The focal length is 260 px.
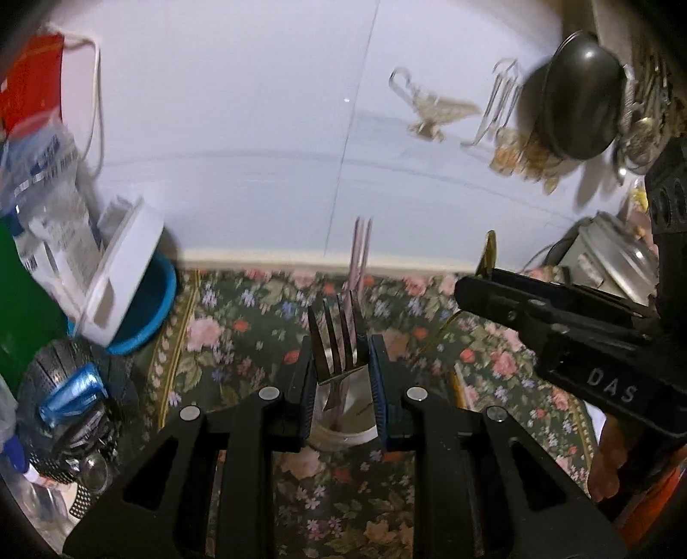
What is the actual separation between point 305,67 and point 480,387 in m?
0.47

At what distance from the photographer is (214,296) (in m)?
0.36

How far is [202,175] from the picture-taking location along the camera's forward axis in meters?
0.28

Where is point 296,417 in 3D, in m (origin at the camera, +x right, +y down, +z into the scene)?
(-0.015, 0.042, 0.071)

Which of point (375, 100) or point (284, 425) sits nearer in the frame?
point (284, 425)

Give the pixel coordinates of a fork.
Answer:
(332,345)

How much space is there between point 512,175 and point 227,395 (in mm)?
514

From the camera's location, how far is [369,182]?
331 millimetres

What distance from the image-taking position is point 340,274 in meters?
0.42

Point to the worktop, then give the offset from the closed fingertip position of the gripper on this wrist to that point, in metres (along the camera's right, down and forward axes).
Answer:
(241, 327), offset (-0.141, 0.033, 0.208)

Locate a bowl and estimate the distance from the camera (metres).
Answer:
(150, 310), 0.310 metres

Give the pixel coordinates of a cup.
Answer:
(343, 429)

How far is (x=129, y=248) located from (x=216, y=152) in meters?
0.15

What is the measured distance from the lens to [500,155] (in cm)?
31.4

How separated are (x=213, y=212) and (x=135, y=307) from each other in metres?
0.19

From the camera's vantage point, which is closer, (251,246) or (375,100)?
(375,100)

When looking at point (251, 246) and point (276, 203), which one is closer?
point (276, 203)

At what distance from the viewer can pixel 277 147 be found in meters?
0.28

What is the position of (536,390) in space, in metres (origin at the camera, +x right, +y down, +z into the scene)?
(0.328, 0.193, 0.330)

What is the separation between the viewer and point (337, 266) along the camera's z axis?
411 millimetres

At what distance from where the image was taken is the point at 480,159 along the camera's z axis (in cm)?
31.8
